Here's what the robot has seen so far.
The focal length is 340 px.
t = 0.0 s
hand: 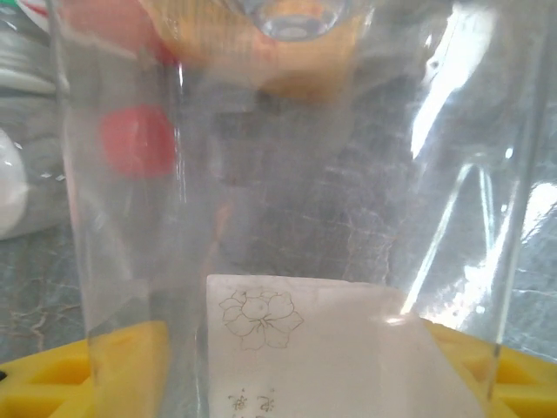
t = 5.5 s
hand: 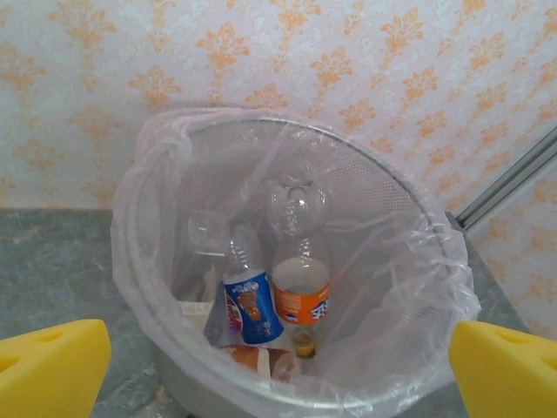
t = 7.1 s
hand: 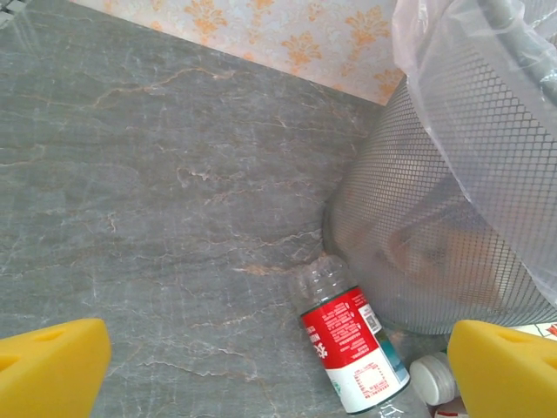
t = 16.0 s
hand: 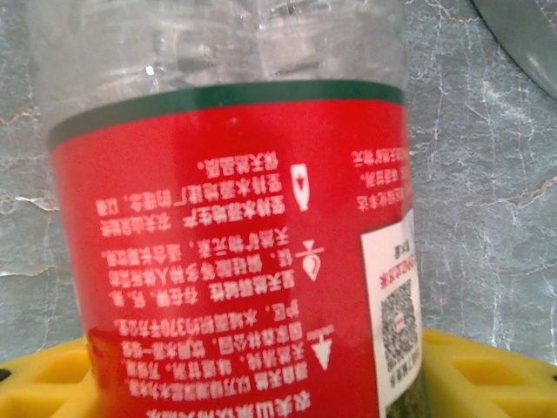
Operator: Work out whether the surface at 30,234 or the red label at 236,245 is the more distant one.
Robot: The surface at 30,234.
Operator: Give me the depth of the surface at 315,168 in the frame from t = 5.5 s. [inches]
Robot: 14.5 inches.
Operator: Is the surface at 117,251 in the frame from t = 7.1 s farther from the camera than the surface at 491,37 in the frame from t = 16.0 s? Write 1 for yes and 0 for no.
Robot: 1
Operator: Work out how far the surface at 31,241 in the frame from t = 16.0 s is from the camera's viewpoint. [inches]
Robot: 3.8 inches.
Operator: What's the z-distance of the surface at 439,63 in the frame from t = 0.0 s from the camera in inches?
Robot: 6.4 inches.
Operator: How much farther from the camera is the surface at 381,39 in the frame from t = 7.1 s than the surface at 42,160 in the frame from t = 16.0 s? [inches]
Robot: 14.2 inches.
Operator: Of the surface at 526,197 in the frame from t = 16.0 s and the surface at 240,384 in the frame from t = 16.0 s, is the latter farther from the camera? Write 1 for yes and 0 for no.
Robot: 0
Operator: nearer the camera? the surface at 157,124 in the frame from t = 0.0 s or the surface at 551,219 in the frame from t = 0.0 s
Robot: The surface at 551,219 in the frame from t = 0.0 s.
